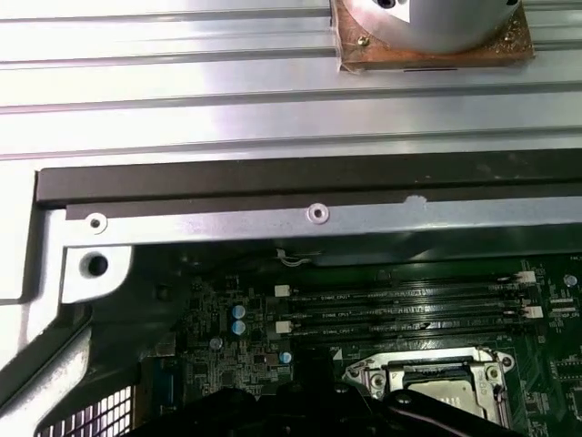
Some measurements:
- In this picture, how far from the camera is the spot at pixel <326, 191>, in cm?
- 8.4 cm.
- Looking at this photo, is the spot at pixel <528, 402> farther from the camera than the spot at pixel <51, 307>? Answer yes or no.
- Yes.
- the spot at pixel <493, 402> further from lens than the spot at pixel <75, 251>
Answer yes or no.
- Yes.
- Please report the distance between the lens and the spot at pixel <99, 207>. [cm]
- 8.2 cm.
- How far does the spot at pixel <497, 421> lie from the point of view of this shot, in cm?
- 20.6 cm.
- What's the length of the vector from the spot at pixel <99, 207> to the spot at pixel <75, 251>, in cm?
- 1.1 cm.
